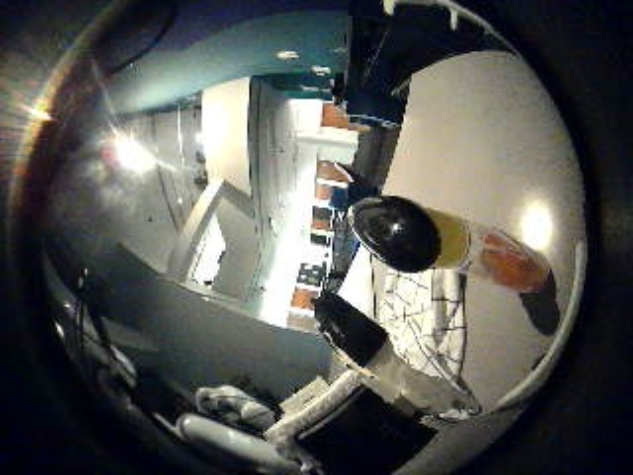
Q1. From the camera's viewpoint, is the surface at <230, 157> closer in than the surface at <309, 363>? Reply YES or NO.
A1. NO.

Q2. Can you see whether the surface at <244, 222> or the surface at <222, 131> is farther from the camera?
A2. The surface at <244, 222>.

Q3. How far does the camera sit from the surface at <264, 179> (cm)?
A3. 399 cm.

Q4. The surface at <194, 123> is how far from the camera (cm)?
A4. 288 cm.

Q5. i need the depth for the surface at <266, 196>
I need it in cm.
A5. 431 cm.

